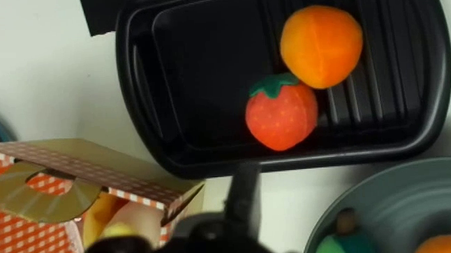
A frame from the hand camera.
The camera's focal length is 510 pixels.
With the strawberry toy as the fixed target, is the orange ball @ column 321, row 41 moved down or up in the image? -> down
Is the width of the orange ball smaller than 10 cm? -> yes
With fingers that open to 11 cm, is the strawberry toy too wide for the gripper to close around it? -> no
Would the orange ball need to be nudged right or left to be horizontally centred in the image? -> left
